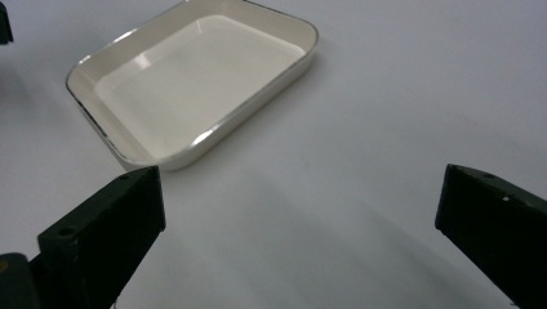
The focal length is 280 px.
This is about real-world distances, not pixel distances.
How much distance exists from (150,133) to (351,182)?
0.420ft

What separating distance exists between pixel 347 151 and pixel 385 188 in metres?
0.028

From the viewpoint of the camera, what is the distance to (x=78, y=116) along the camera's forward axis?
0.682ft

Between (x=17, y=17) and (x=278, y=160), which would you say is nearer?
(x=278, y=160)

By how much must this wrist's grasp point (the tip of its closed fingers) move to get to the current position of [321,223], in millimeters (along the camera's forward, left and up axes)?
(16, -14, -25)

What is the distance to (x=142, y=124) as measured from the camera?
0.187 metres

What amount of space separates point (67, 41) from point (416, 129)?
33.5 centimetres

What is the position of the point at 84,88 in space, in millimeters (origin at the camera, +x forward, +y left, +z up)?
(214, 145, 51)

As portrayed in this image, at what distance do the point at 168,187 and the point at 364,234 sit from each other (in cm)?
10.5

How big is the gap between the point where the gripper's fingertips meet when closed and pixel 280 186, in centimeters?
3.3

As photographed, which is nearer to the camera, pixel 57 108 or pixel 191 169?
pixel 191 169

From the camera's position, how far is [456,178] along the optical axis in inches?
3.15

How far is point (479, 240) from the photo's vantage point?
0.243 feet

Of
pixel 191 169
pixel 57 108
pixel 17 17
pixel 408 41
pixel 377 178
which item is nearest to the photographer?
pixel 377 178

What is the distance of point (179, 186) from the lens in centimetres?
15.4

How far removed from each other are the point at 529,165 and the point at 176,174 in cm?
17.6

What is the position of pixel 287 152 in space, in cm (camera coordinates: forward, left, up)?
(15.6, -0.8, 0.1)

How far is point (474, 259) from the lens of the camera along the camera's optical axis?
2.99 inches

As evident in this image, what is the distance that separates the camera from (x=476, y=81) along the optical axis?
0.163 m

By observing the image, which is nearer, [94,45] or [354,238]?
[354,238]

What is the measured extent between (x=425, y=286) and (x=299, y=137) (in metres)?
0.092

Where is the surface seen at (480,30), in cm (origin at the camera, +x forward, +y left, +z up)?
(18.9, -14.1, 8.4)

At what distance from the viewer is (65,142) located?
0.193 meters

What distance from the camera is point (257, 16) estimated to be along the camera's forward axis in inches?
8.90

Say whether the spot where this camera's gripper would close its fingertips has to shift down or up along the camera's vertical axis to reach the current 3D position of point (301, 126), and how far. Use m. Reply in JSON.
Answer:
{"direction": "up", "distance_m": 0.023}

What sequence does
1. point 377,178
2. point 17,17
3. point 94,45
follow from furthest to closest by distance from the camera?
point 17,17 > point 94,45 > point 377,178

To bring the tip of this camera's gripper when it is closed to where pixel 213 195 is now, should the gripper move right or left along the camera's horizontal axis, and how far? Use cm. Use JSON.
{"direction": "left", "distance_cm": 4.0}
